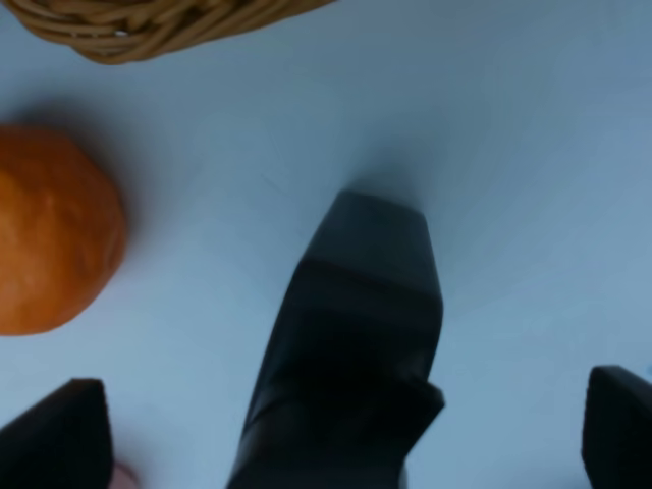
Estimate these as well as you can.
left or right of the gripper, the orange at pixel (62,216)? Left.
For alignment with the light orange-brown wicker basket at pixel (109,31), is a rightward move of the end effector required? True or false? False.
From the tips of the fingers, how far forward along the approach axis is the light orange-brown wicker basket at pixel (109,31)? Approx. 8.7 centimeters.
